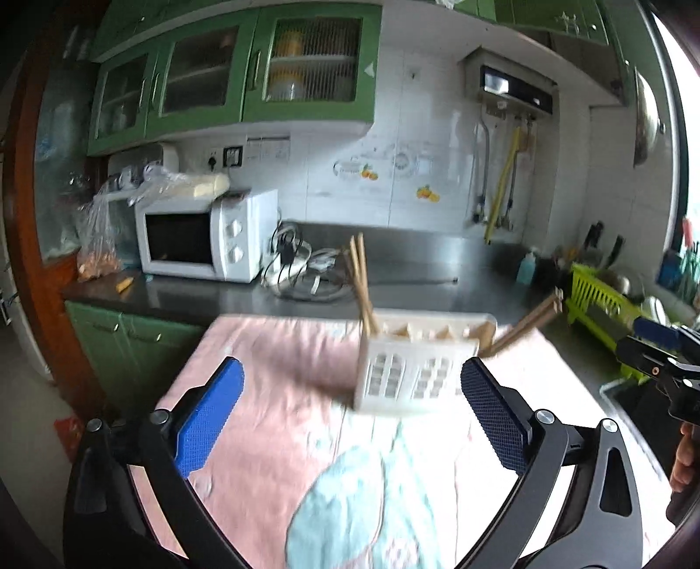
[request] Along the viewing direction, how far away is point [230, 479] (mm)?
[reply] 229 mm
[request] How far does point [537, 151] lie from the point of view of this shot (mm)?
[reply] 885 mm
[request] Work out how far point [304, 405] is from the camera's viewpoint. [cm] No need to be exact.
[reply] 36 cm
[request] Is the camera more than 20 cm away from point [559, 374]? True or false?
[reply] true
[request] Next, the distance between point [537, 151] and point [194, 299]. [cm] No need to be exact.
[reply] 141 cm
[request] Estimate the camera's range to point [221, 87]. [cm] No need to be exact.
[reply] 55 cm
